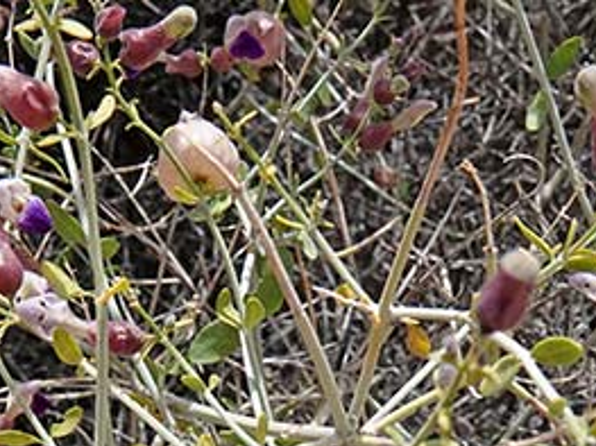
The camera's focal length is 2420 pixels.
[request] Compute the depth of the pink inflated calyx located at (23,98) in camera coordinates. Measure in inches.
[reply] 17.6
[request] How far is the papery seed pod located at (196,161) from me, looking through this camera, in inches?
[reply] 17.1
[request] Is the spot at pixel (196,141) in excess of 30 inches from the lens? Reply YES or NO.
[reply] NO.
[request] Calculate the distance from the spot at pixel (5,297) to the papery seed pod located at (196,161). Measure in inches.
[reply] 1.9
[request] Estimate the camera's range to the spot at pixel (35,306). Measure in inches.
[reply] 17.9
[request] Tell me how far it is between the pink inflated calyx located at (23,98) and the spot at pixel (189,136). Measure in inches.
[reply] 1.4
